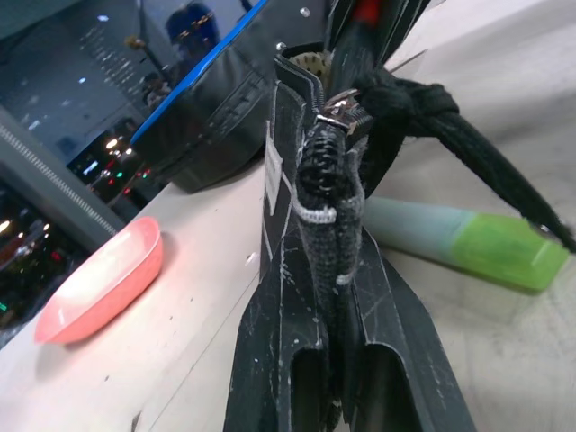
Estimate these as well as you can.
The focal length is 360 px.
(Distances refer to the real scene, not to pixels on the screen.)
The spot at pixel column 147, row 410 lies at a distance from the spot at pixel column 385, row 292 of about 19.6 centimeters.
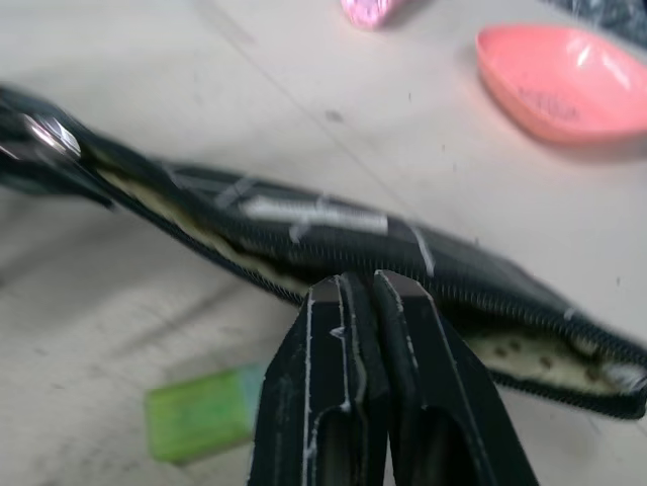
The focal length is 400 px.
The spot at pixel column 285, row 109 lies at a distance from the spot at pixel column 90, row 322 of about 18.4 centimeters.
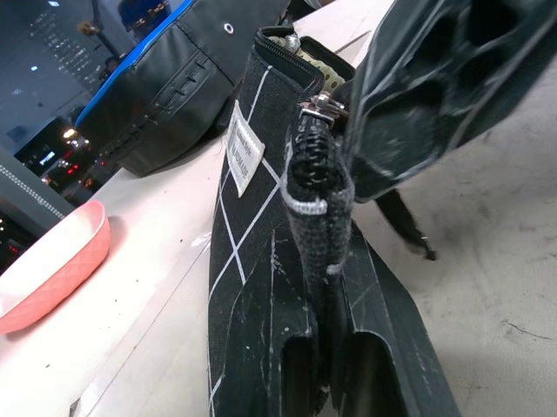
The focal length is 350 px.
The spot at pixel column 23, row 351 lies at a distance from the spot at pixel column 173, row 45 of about 31.5 centimeters.
